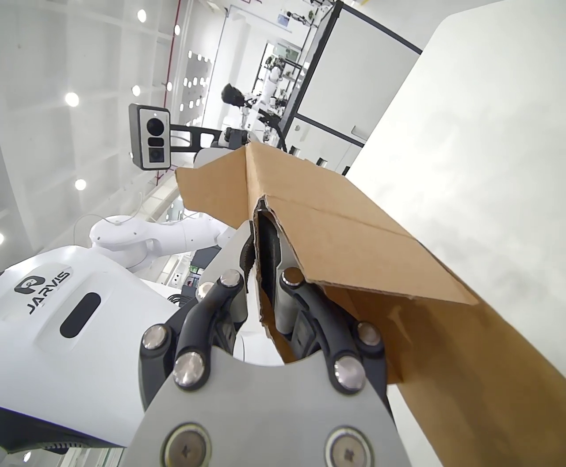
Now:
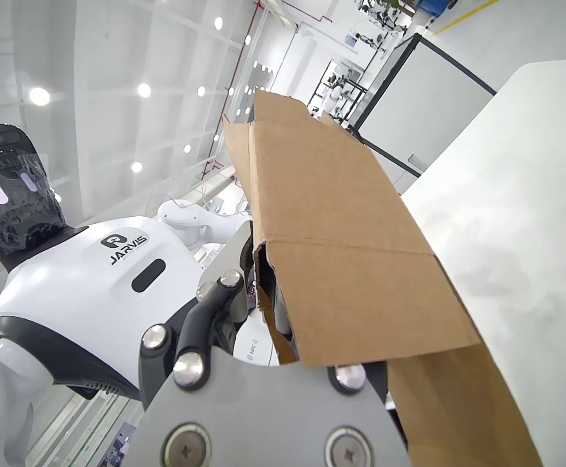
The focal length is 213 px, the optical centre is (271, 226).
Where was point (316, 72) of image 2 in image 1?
[255, 56]
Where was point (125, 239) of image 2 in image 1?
[43, 280]
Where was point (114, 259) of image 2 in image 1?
[31, 307]
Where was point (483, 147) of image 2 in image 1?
[417, 109]
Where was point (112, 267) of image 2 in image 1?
[31, 316]
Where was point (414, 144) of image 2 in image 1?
[353, 115]
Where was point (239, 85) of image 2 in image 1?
[177, 78]
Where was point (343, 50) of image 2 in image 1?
[277, 30]
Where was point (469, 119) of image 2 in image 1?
[403, 83]
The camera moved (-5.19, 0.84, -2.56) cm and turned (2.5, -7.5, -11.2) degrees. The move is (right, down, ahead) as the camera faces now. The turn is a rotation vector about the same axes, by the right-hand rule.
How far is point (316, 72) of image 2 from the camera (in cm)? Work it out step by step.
Match in image 1: (255, 56)
Lens distortion: too large to triangulate
Estimated depth ≈ 574.6 cm
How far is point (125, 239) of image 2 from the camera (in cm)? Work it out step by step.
Match in image 1: (43, 280)
Lens distortion: too large to triangulate
Estimated depth ≈ 35.8 cm
